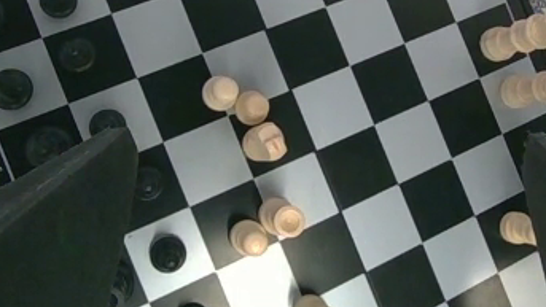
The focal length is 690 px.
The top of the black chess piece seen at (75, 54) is 0.9 inches above the work surface.
